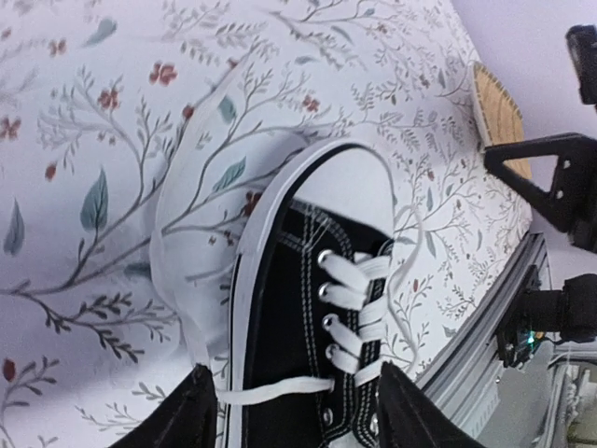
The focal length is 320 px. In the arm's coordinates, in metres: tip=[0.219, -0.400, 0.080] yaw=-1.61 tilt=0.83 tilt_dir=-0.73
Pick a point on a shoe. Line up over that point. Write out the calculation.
Shoe: pixel (310, 299)
Spot straight below the gripper: (213, 337)
Gap right in the picture ≈ 0.037 m
Gap up in the picture ≈ 0.022 m
Picture right, in the arm's axes = (cos(yaw), sin(yaw)) = (cos(-1.61), sin(-1.61)) = (-0.039, -0.999)
Picture up, in the arm's axes = (-sin(yaw), cos(yaw)) = (0.999, -0.039)
Move = gap right * picture right + gap up * picture up = 0.037 * (-0.039, -0.999) + 0.022 * (0.999, -0.039) = (0.021, -0.038) m
Target = tip + move = (0.219, -0.400) + (0.021, -0.038) = (0.240, -0.438) m
Distance to move = sqrt(0.021^2 + (-0.038)^2) = 0.043 m
Lined up before the move (within 0.02 m)? 0.043 >= 0.02, so no
